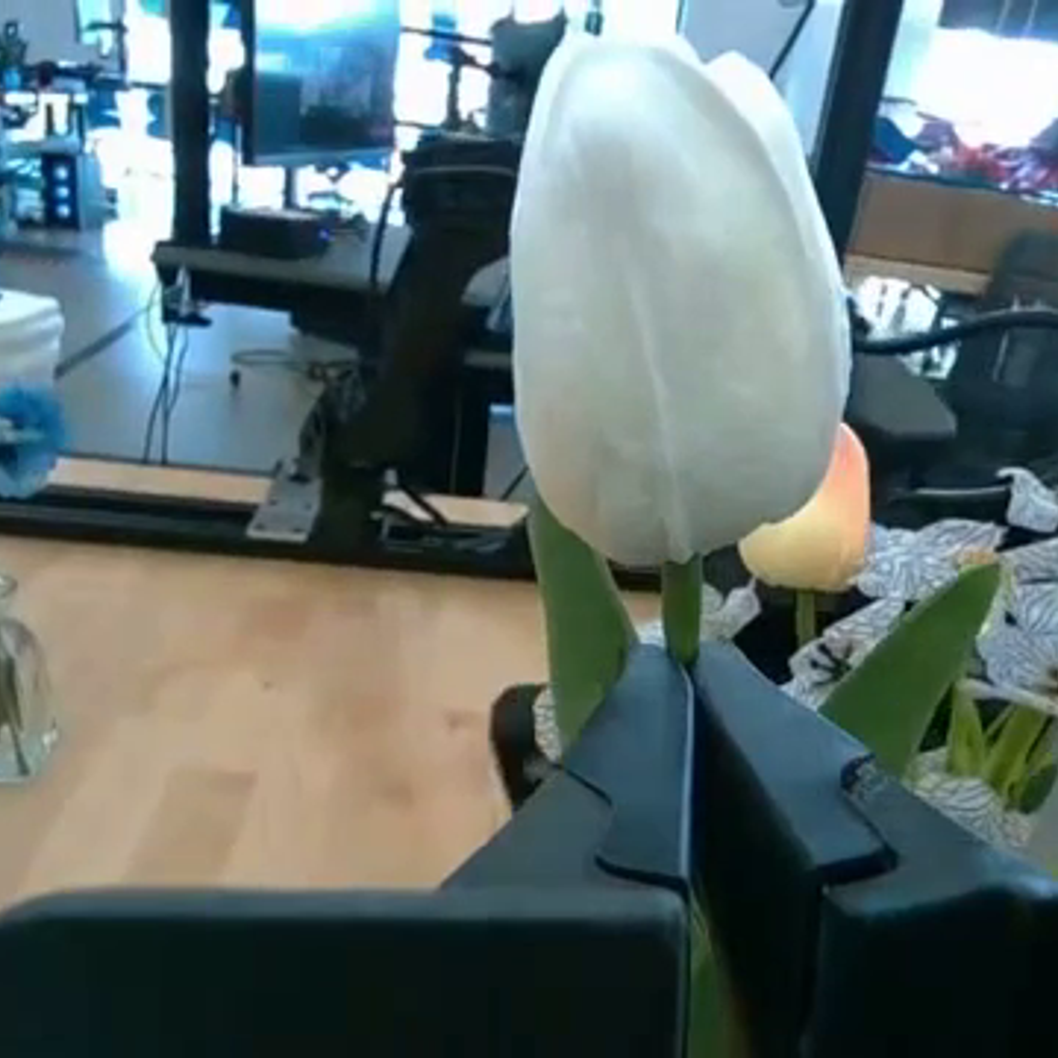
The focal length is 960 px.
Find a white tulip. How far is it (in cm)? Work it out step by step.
Position in the image: (668, 265)
Endpoints: (512, 304), (840, 290)
Size in the image = sqrt((840 - 512)^2 + (304 - 290)^2) = 328 px
Physical size ≈ 3.6 cm
Depth = focal length * physical size / size in the image = 960 * 3.6 / 328 = 10.5 cm
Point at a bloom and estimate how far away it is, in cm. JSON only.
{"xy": [677, 324], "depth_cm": 9.7}
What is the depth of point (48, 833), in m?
0.51
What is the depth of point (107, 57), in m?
4.67
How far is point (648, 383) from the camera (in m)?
0.10
